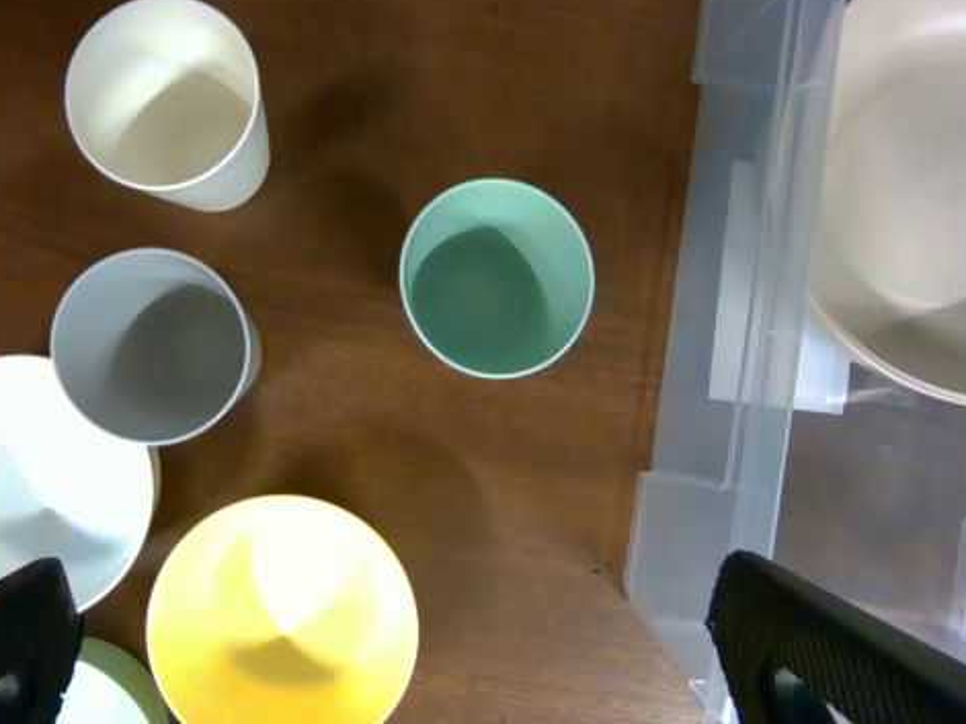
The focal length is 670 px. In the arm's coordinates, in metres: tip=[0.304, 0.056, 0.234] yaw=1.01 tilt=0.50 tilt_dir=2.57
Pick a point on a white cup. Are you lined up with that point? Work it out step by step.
White cup: pixel (161, 89)
Going straight down, the gripper lands at: (397, 445)
Offset right in the image: about -0.114 m
Offset up in the image: about 0.170 m
Image right, in the arm's axes = (cos(yaw), sin(yaw)) = (cos(1.01), sin(1.01)) = (0.532, 0.847)
Image up, in the arm's axes = (-sin(yaw), cos(yaw)) = (-0.847, 0.532)
Move = offset right * image right + offset up * image up = -0.114 * (0.532, 0.847) + 0.170 * (-0.847, 0.532) = (-0.205, -0.006) m
New position = tip + move = (0.304, 0.056) + (-0.205, -0.006) = (0.099, 0.050) m
Distance to move = sqrt((-0.205)^2 + (-0.006)^2) = 0.205 m
Lined up (within 0.02 m)? 0.205 >= 0.02, so no
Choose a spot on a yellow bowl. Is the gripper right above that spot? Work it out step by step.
Yellow bowl: pixel (284, 610)
Going straight down, the gripper lands at: (397, 445)
Offset right in the image: about -0.056 m
Offset up in the image: about -0.084 m
Image right, in the arm's axes = (cos(yaw), sin(yaw)) = (cos(1.01), sin(1.01)) = (0.532, 0.847)
Image up, in the arm's axes = (-sin(yaw), cos(yaw)) = (-0.847, 0.532)
Move = offset right * image right + offset up * image up = -0.056 * (0.532, 0.847) + (-0.084) * (-0.847, 0.532) = (0.041, -0.092) m
New position = tip + move = (0.304, 0.056) + (0.041, -0.092) = (0.345, -0.036) m
Distance to move = sqrt(0.041^2 + (-0.092)^2) = 0.101 m
Lined up (within 0.02 m)? 0.101 >= 0.02, so no
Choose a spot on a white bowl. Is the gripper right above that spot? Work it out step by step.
White bowl: pixel (19, 487)
Going straight down, the gripper lands at: (397, 445)
Offset right in the image: about -0.191 m
Offset up in the image: about -0.022 m
Image right, in the arm's axes = (cos(yaw), sin(yaw)) = (cos(1.01), sin(1.01)) = (0.532, 0.847)
Image up, in the arm's axes = (-sin(yaw), cos(yaw)) = (-0.847, 0.532)
Move = offset right * image right + offset up * image up = -0.191 * (0.532, 0.847) + (-0.022) * (-0.847, 0.532) = (-0.083, -0.173) m
New position = tip + move = (0.304, 0.056) + (-0.083, -0.173) = (0.221, -0.117) m
Distance to move = sqrt((-0.083)^2 + (-0.173)^2) = 0.192 m
Lined up (within 0.02 m)? 0.192 >= 0.02, so no
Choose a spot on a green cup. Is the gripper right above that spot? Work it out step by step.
Green cup: pixel (497, 273)
Going straight down, the gripper lands at: (397, 445)
Offset right in the image: about 0.049 m
Offset up in the image: about 0.087 m
Image right, in the arm's axes = (cos(yaw), sin(yaw)) = (cos(1.01), sin(1.01)) = (0.532, 0.847)
Image up, in the arm's axes = (-sin(yaw), cos(yaw)) = (-0.847, 0.532)
Move = offset right * image right + offset up * image up = 0.049 * (0.532, 0.847) + 0.087 * (-0.847, 0.532) = (-0.048, 0.088) m
New position = tip + move = (0.304, 0.056) + (-0.048, 0.088) = (0.256, 0.144) m
Distance to move = sqrt((-0.048)^2 + 0.088^2) = 0.100 m
Lined up (within 0.02 m)? 0.100 >= 0.02, so no
